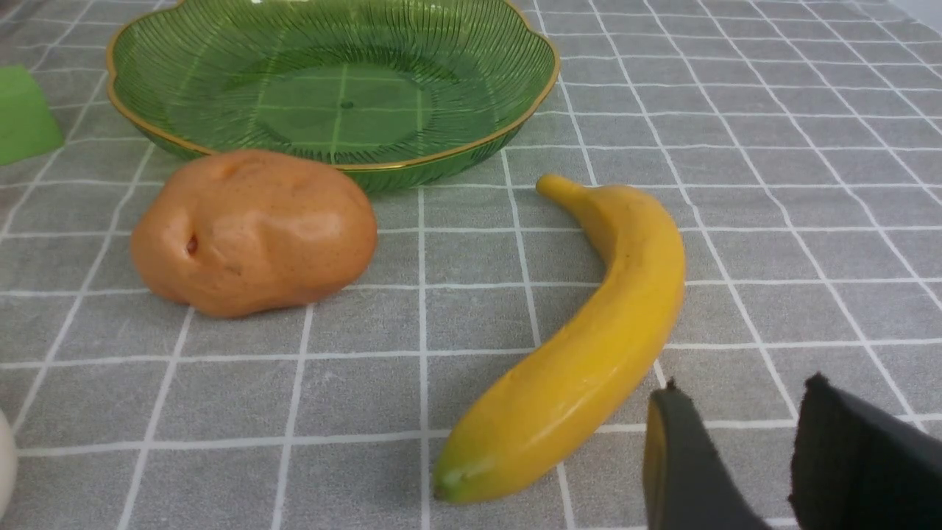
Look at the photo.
Would tapping the potato from the left move it closer to the middle of the image?
Answer: yes
Which would be the incorrect pick if the instruction was 'take the one on the left in this view', the potato or the banana?
Answer: the banana
If the picture were flipped upside down, would the banana be above the potato?
Answer: yes
If a level laser beam moves upward across the image from its bottom, which of the potato or the banana does it cross first?
Answer: the banana
